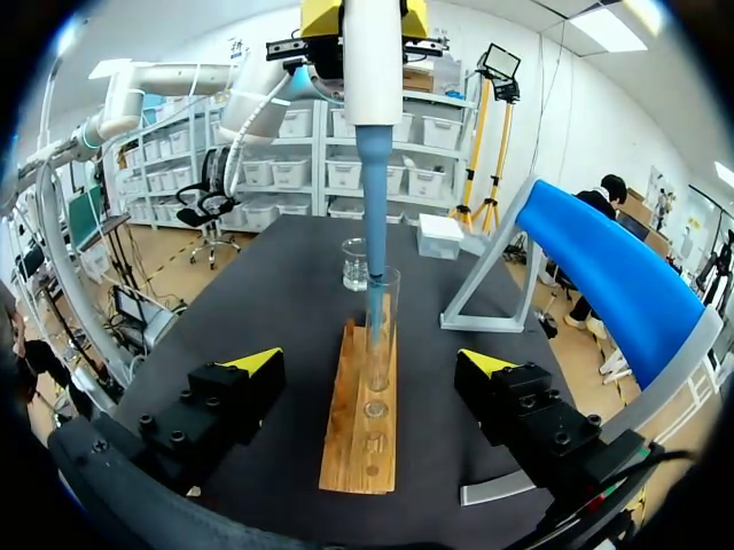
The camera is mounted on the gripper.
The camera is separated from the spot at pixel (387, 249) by 61.1 cm.
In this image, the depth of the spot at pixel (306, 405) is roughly 25.7 cm.
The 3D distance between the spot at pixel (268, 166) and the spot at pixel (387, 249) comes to 169.5 cm.
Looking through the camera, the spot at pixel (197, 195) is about 195.6 cm away.
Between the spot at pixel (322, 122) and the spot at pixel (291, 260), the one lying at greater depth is the spot at pixel (322, 122).
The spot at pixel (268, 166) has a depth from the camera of 179.2 cm.
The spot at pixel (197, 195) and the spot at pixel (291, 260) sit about 228.2 cm from each other.
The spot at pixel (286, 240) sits 61.4 cm from the camera.
